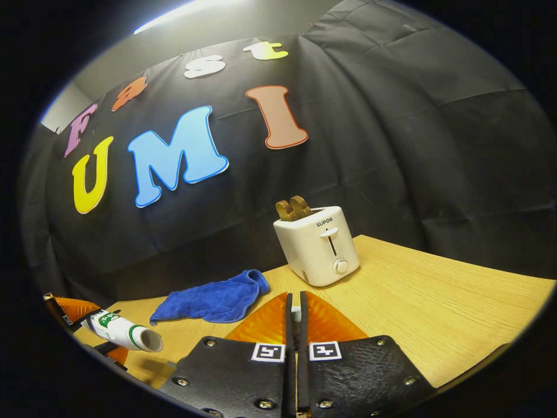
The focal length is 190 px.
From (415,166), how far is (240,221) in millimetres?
587

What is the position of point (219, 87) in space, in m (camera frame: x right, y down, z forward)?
(-0.249, -0.559, 0.574)

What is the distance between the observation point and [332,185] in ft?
2.114

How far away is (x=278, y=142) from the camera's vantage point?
610 millimetres

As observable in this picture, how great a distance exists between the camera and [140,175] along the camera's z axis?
506 millimetres

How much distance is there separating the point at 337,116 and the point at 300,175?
0.317m

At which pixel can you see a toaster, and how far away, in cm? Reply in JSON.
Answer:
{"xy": [319, 247], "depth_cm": 33.0}

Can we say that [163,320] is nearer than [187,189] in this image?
Yes

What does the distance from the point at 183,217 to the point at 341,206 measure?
21.53 inches

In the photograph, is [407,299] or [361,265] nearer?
[407,299]

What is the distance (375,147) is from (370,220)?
11.81 inches

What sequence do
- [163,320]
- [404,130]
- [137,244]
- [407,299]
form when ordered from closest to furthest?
1. [407,299]
2. [163,320]
3. [404,130]
4. [137,244]

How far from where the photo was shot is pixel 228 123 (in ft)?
1.885

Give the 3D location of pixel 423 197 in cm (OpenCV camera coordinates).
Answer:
(44.6, -4.4, 44.3)

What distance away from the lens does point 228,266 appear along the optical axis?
565 mm

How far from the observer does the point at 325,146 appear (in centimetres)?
64.5

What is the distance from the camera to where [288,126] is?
0.622 m

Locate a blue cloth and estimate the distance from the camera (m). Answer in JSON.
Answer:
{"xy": [210, 301], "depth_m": 0.376}

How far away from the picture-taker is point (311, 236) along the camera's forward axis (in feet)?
1.081
